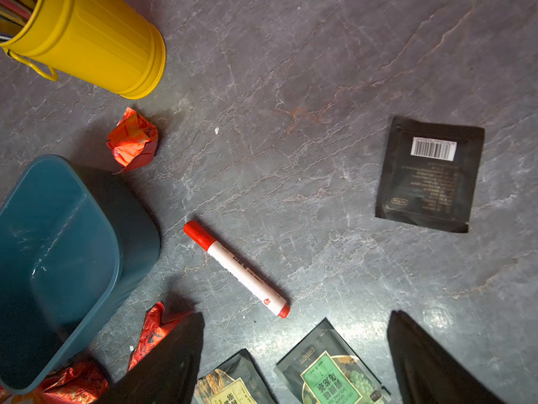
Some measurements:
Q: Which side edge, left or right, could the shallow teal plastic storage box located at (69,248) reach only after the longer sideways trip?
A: right
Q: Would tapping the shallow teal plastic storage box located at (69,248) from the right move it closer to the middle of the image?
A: no
